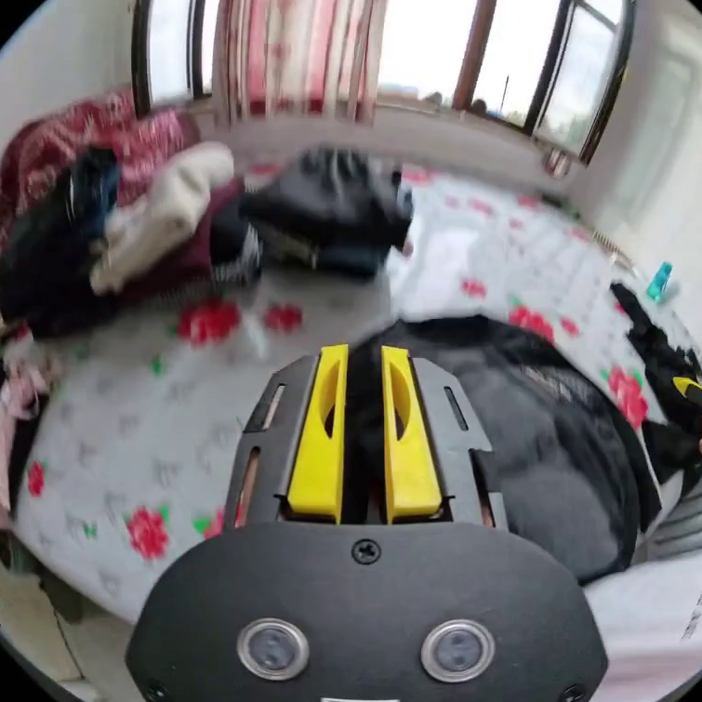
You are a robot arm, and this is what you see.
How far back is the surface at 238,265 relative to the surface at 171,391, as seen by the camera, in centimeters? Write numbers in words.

Twelve centimetres.

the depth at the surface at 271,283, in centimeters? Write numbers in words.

Fifty-four centimetres.

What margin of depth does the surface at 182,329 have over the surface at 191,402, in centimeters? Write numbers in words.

Eight centimetres.

